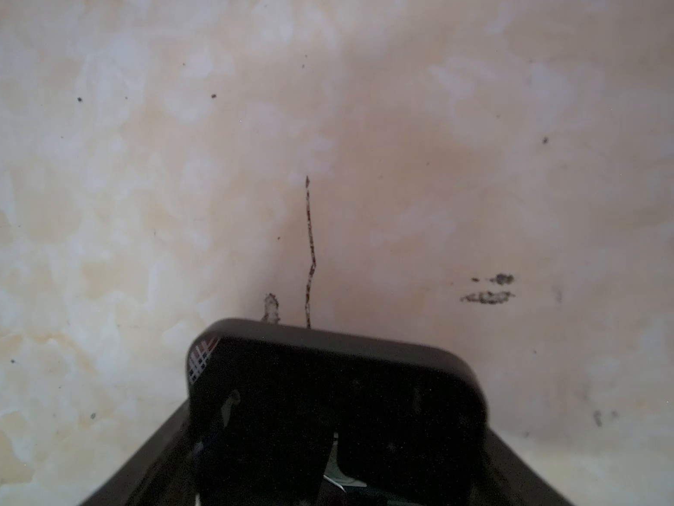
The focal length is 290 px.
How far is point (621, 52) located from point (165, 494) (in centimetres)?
16.7

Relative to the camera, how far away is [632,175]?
0.299 ft

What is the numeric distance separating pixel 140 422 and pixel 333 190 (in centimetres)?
11.6

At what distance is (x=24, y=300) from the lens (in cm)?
11.7

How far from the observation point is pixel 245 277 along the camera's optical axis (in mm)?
106

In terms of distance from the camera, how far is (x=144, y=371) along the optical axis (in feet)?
0.37

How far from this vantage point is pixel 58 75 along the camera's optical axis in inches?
4.30

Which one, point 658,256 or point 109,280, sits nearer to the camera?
point 658,256

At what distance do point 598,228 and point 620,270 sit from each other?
0.044ft

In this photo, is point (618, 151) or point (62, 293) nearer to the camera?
point (618, 151)

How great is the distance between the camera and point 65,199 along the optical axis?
112 millimetres

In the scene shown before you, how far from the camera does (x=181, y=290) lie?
109 mm

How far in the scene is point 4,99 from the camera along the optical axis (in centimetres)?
11.2

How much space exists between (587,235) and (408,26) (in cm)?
8.3

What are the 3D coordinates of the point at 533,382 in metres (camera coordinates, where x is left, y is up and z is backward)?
(-0.062, -0.038, -0.098)

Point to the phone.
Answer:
[337, 388]

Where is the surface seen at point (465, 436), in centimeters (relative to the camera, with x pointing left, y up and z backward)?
(-2.7, -3.7, -6.5)
